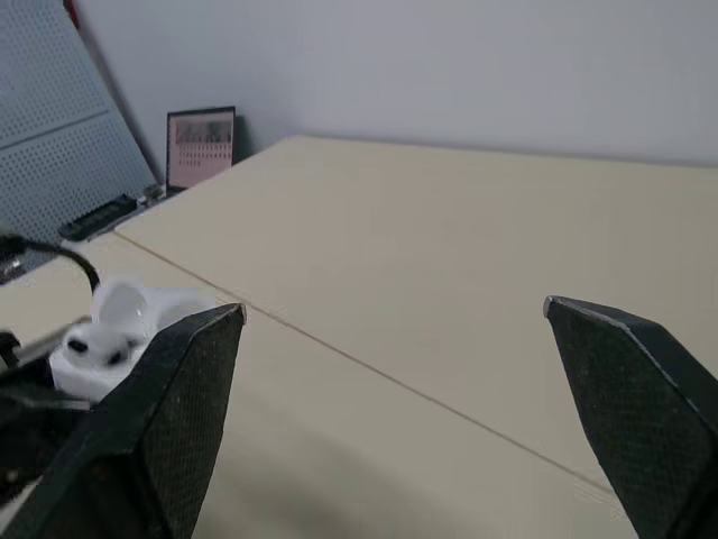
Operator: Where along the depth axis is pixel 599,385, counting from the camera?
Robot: 8.0 cm
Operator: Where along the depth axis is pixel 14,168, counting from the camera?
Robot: 113.8 cm
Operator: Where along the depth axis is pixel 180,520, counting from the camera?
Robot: 6.6 cm
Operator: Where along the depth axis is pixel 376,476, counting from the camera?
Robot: 25.5 cm
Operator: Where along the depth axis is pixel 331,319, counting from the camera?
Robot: 38.5 cm
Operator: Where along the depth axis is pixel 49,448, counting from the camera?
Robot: 15.2 cm
